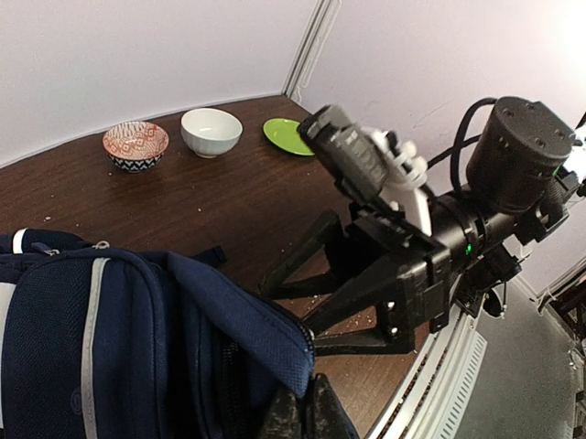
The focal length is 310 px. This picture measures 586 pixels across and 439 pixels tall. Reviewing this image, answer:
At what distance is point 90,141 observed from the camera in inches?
19.37

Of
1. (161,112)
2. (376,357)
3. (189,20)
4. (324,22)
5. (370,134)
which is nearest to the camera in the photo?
(370,134)

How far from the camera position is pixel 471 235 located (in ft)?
0.613

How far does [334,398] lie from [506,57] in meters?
0.799

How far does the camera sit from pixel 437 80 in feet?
2.215

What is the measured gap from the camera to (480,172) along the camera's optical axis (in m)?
0.174

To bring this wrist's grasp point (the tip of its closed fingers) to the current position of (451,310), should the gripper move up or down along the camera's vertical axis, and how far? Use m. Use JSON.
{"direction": "down", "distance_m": 0.110}

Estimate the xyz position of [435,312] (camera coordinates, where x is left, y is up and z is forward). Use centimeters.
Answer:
(-8.2, -5.1, 17.0)

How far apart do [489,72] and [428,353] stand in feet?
2.109

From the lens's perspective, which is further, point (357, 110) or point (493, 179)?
point (357, 110)

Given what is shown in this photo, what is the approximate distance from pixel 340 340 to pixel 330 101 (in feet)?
2.854

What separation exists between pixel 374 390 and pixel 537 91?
2.371ft

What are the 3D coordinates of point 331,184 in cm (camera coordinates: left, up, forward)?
(-6.8, 9.7, 66.6)

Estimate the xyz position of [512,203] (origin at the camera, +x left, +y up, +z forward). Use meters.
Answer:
(-0.136, 0.016, 0.166)

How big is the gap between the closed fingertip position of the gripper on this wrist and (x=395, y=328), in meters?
0.092

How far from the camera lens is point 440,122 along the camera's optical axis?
2.347ft

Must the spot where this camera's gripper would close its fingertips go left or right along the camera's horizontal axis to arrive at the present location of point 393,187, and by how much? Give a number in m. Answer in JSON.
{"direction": "right", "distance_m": 0.052}

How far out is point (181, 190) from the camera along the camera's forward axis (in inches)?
19.64

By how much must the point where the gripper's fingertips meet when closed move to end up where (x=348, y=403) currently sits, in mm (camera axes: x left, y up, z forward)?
(-61, -176, 262)

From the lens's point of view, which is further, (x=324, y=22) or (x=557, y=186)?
(x=324, y=22)

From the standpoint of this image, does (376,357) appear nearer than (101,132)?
Yes

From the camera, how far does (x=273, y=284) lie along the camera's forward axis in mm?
212

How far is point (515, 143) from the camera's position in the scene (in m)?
0.137

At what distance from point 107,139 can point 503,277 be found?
78.5 centimetres

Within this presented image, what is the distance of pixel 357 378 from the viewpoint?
0.386m

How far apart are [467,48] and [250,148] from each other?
581 millimetres

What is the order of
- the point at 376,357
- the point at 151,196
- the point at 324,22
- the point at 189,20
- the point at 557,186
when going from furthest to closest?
the point at 324,22, the point at 189,20, the point at 151,196, the point at 376,357, the point at 557,186
